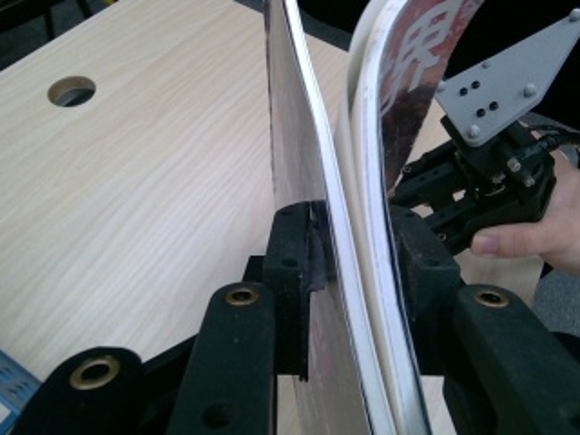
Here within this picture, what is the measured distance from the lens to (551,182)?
225mm

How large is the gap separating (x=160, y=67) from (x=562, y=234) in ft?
1.464

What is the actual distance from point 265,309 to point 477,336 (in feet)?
0.118

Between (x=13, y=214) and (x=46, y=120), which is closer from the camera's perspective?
(x=13, y=214)

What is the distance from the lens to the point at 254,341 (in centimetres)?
6.2

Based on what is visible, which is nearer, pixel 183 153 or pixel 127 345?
pixel 127 345

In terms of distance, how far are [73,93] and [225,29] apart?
7.94 inches

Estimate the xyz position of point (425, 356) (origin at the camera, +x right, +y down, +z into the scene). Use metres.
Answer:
(0.027, 0.028, 0.076)

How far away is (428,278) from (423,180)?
215 millimetres

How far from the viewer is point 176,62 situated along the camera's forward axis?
0.483 m

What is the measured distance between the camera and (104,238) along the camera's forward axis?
0.359 m

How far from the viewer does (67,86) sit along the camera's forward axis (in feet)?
1.536

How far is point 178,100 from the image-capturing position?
450 mm

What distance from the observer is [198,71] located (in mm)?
476

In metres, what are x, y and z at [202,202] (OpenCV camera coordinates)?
(-0.083, -0.015, 0.382)

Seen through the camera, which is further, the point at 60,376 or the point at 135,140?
the point at 135,140

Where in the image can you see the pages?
(327, 207)

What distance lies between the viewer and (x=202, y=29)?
1.699 feet
